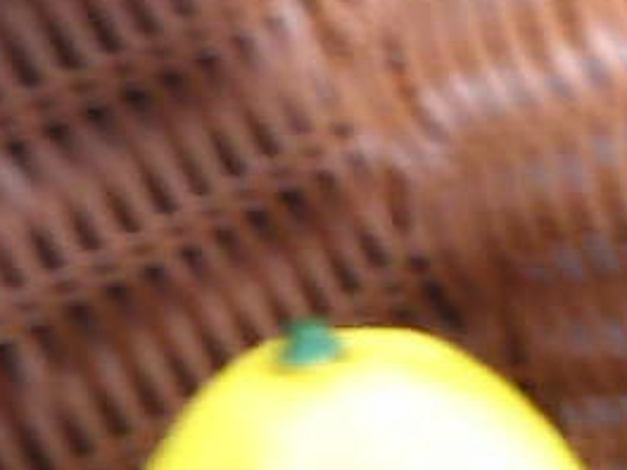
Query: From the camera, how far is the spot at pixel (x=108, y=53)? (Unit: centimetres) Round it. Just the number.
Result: 14
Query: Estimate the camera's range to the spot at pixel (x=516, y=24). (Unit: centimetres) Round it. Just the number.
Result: 13
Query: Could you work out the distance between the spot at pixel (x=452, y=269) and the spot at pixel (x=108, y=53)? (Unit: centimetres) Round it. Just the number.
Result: 5
